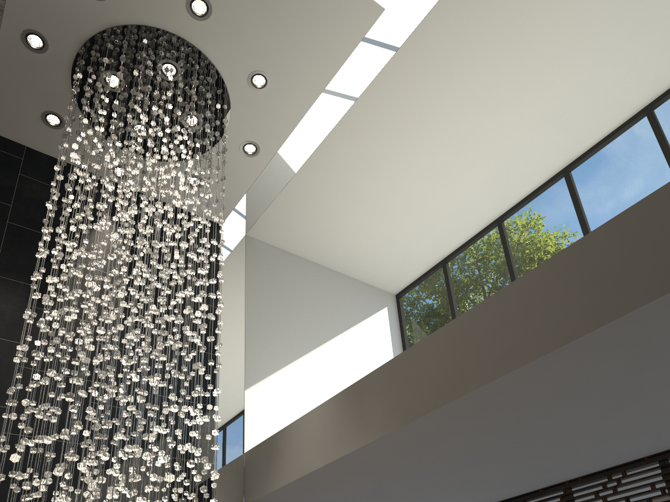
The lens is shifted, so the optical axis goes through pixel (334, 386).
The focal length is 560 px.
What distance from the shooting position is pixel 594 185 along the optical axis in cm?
555

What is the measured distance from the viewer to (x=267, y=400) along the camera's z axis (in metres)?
5.71

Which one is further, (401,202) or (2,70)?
(401,202)

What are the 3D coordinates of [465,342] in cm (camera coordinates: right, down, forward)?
(76, -25, 329)

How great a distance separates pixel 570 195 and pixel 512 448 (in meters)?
3.07

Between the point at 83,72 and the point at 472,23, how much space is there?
124 inches

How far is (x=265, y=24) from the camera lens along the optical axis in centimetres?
436

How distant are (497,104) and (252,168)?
93.9 inches

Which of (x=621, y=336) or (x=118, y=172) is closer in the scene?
(x=621, y=336)

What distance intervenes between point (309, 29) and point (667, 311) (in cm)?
353

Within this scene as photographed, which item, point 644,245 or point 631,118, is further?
point 631,118

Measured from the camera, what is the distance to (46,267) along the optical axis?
485cm

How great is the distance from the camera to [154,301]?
5373mm

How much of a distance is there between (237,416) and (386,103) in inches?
125

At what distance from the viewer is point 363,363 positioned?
268 inches

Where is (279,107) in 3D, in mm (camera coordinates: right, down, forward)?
(-491, -2480, 5012)

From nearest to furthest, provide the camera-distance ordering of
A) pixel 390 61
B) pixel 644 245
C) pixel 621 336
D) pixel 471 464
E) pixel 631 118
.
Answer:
pixel 644 245, pixel 621 336, pixel 471 464, pixel 390 61, pixel 631 118

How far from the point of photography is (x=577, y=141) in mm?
5566

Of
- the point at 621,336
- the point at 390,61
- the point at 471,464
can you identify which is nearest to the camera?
the point at 621,336

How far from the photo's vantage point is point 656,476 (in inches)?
175

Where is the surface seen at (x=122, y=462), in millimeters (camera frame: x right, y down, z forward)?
(-1724, 618, 4581)

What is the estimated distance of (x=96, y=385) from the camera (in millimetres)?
3677

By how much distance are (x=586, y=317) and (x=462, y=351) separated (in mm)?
768
